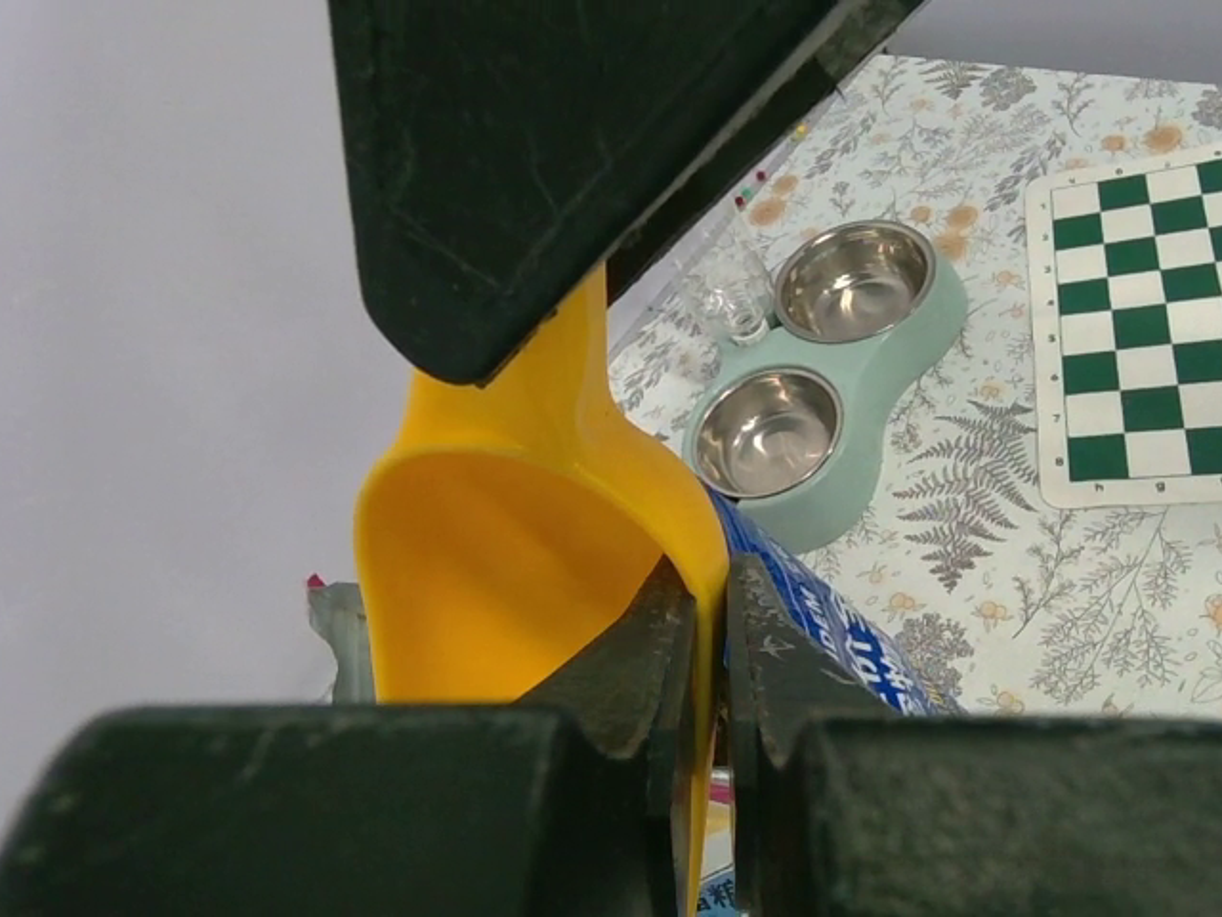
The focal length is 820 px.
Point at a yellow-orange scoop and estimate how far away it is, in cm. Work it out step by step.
Location: (526, 507)
Edge pixels: (364, 490), (716, 520)
Span in the image = √((716 - 364)² + (520 - 490)²) = 353 px
Actual span ≈ 5.1 cm
Depth = focal length × actual span / span in the image = 820 × 5.1 / 353 = 11.8 cm
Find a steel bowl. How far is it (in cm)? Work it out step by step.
Location: (858, 276)
Edge pixels: (775, 308), (934, 254)
Span in the image = √((934 - 775)² + (308 - 254)²) = 168 px
Actual span ≈ 13.4 cm
Depth = focal length × actual span / span in the image = 820 × 13.4 / 168 = 65.4 cm
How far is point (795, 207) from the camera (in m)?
0.83
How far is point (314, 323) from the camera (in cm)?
60.3
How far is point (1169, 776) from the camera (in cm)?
3.2
